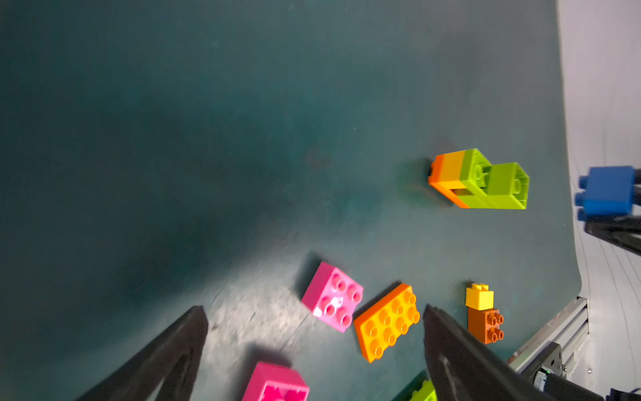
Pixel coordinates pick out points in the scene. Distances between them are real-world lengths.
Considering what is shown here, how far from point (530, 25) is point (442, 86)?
308 millimetres

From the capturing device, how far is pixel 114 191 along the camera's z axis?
0.367 feet

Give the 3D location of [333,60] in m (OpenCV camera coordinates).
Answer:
(0.013, -0.100, 0.180)

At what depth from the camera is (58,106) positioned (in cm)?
10.3

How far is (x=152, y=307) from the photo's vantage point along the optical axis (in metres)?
0.117

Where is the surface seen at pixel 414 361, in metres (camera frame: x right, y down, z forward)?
(0.092, 0.147, 0.211)

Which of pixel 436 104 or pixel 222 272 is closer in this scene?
pixel 222 272

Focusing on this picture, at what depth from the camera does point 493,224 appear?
0.960 feet

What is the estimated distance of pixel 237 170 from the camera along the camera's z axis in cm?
14.0

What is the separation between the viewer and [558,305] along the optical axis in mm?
398

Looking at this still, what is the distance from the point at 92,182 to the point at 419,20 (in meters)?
0.300

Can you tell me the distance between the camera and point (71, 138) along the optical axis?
4.13 inches

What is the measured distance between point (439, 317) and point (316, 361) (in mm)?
113

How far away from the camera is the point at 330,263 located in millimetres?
171

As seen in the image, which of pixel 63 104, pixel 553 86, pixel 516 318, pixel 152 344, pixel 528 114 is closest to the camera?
pixel 152 344

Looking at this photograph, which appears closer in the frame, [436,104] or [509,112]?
[436,104]

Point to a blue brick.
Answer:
(607,190)

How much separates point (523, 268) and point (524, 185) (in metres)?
0.206
